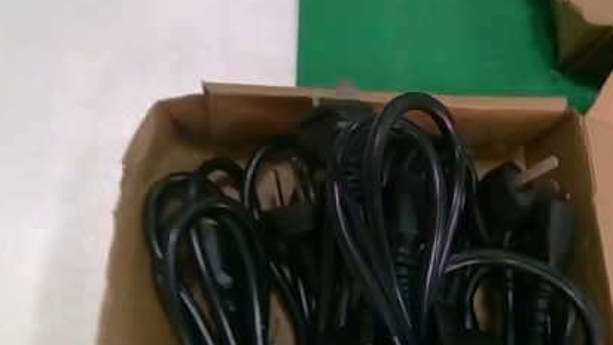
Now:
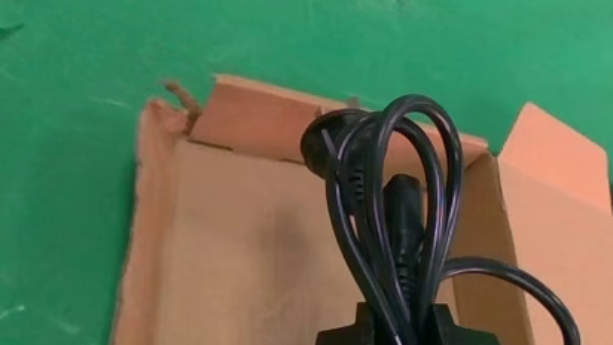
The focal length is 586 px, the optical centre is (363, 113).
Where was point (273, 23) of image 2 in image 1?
out of view
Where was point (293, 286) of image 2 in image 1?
out of view
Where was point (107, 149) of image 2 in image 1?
out of view
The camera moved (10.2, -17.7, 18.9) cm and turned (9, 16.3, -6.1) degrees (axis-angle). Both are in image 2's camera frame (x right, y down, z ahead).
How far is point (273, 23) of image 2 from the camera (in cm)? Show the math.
Same point in image 1: out of view, so can't triangulate
Depth ≈ 40.1 cm
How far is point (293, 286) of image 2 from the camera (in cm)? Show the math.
Same point in image 1: out of view, so can't triangulate
Depth ≈ 31.2 cm
